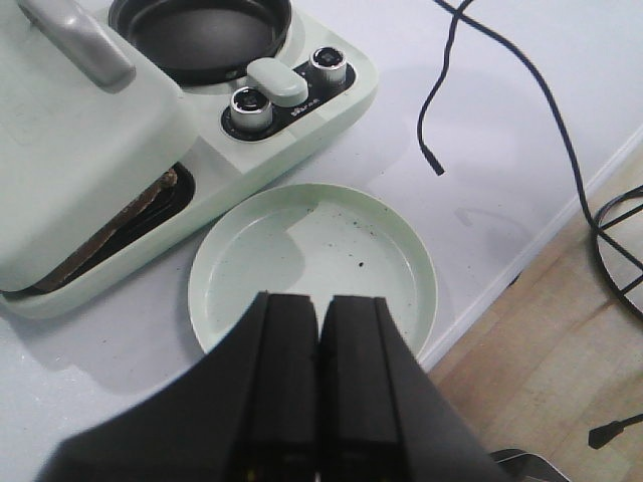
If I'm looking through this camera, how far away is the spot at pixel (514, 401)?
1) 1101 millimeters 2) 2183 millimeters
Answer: 1) 1101 millimeters
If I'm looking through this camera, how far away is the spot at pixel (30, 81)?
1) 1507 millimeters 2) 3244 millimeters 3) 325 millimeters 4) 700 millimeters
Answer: 3) 325 millimeters
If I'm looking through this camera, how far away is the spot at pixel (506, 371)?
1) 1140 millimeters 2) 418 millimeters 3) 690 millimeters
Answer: 1) 1140 millimeters
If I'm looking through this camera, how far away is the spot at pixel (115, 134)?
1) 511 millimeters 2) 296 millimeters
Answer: 2) 296 millimeters
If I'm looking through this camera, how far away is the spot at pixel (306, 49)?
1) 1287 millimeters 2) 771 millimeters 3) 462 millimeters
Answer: 3) 462 millimeters
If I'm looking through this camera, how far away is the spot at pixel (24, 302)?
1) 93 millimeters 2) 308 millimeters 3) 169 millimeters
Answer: 2) 308 millimeters
